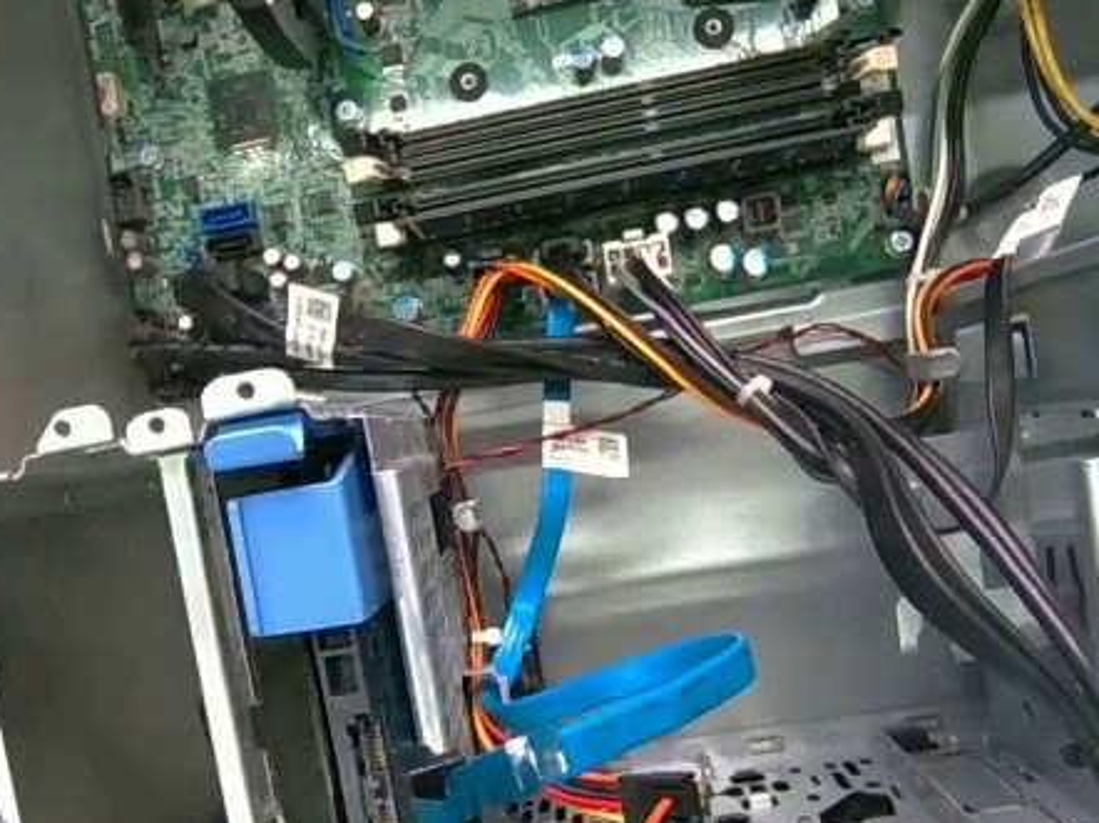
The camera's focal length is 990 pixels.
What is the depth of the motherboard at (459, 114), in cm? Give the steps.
True size ≈ 24.2 cm
Edge pixels: (100, 114), (898, 114)
Size in the image = 898 − 100 = 798 px
Distance = focal length × true size ÷ size in the image = 990 × 24.2 ÷ 798 = 30.0 cm
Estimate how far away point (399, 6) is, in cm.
30.7
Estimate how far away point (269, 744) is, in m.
0.189
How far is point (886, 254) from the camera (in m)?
0.295
